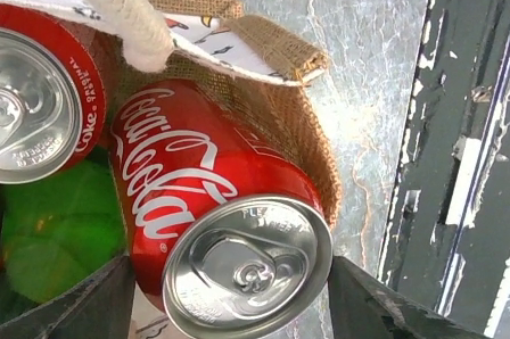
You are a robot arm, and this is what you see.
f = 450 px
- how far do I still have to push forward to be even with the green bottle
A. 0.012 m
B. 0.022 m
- B.
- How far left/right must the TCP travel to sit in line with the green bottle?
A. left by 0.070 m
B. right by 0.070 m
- A.
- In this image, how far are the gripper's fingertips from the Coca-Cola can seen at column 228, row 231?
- 0.023 m
